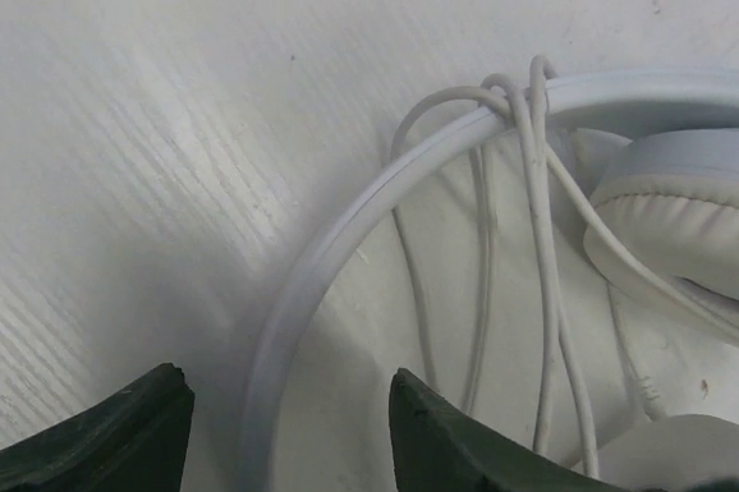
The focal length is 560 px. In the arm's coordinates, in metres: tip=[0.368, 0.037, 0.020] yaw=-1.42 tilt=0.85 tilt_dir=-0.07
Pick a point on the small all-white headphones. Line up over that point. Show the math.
Small all-white headphones: at (715, 210)
Where the gripper would land: (281, 373)
Gap right in the picture: about 0.084 m
Gap up in the picture: about 0.042 m
Picture right, in the arm's axes = (cos(yaw), sin(yaw)) = (cos(-1.42), sin(-1.42)) = (0.150, -0.989)
Picture up, in the arm's axes = (-sin(yaw), cos(yaw)) = (0.989, 0.150)
Move = gap right * picture right + gap up * picture up = 0.084 * (0.150, -0.989) + 0.042 * (0.989, 0.150) = (0.054, -0.077) m
Goal = tip + move = (0.368, 0.037) + (0.054, -0.077) = (0.422, -0.040) m
Distance to move = sqrt(0.054^2 + (-0.077)^2) = 0.094 m
Already lined up (within 0.02 m)? 0.094 >= 0.02, so no
